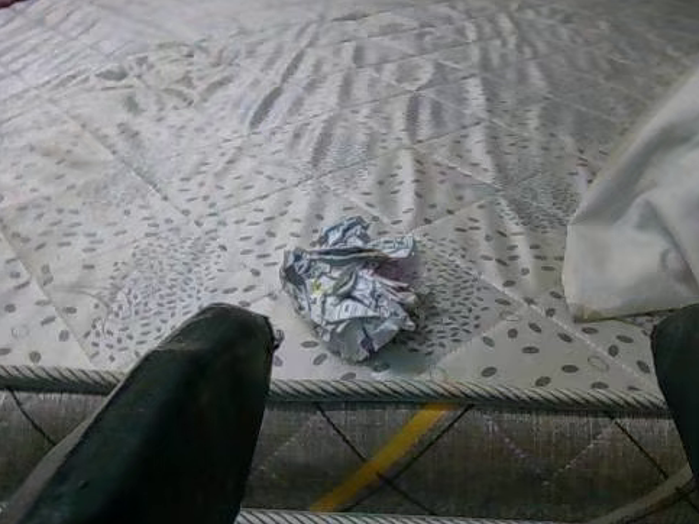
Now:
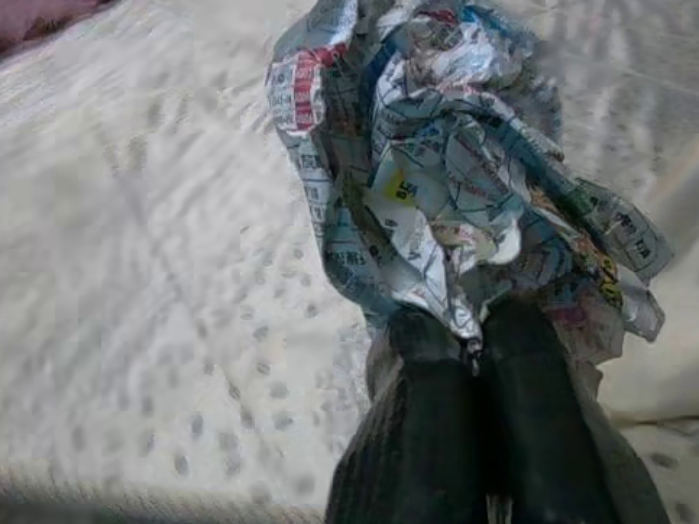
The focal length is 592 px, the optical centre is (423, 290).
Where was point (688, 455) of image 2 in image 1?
[640, 335]
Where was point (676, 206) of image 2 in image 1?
[621, 176]
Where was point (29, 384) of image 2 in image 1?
[110, 310]
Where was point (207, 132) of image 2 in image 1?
[194, 121]
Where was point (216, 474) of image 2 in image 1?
[309, 362]
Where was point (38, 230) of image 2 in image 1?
[54, 196]
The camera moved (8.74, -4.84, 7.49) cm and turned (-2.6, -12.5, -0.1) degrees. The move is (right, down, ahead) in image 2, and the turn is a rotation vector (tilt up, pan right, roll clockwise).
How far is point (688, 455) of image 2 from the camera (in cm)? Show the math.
In image 1: (640, 335)
Lens distortion: small
Without the rotation = (640, 335) rotated by (2.6, 12.5, 0.1) degrees = (801, 312)
Disparity in y = 312 - 455 = -143 px
Pixels from centre = 312 - 290 = 22 px
Depth = (focal length × move down - pixels from centre × move ahead) / disparity = (592 × (-4.84) - 22 × 7.49) / (-143) = (-2865.28 - 164.78) / (-143) = -3030.06 / (-143) = 21.2 cm
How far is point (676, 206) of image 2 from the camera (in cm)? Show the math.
In image 1: (621, 176)
Lens distortion: small
Without the rotation = (621, 176) rotated by (2.6, 12.5, 0.1) degrees = (782, 134)
Disparity in x = 782 - 676 = 106 px
Pixels from centre = 782 - 423 = 359 px
Depth = (focal length × move right - pixels from centre × move ahead) / disparity = (592 × 8.74 - 359 × 7.49) / 106 = (5174.08 - 2688.91) / 106 = 2485.17 / 106 = 23.4 cm
